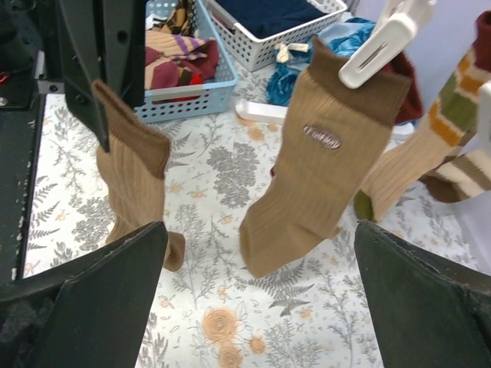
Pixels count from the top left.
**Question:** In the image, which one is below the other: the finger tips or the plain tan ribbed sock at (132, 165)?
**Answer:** In the image, the finger tips are below the plain tan ribbed sock at (132, 165).

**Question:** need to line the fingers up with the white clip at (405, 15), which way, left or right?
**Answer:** Right, that's it.

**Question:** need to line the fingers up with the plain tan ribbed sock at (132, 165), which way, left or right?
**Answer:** Left, that's it.

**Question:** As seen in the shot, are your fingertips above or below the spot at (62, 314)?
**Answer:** The fingertips appear above the spot at (62, 314) in the shot.

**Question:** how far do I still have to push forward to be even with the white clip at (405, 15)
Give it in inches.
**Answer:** Around 2.8 inches to go.

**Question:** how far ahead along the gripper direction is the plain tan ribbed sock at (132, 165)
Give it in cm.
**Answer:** Estimated 6.5 centimeters.

